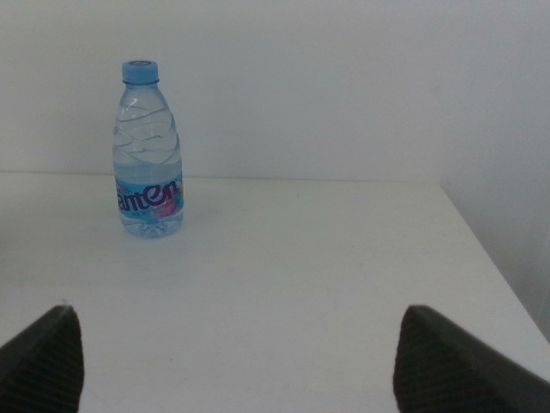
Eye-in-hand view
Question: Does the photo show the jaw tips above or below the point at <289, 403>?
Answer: above

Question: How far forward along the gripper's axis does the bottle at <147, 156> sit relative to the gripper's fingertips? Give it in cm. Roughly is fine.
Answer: 37

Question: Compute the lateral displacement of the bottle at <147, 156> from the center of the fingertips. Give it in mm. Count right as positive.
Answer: -67

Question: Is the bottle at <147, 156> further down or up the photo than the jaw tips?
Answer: up

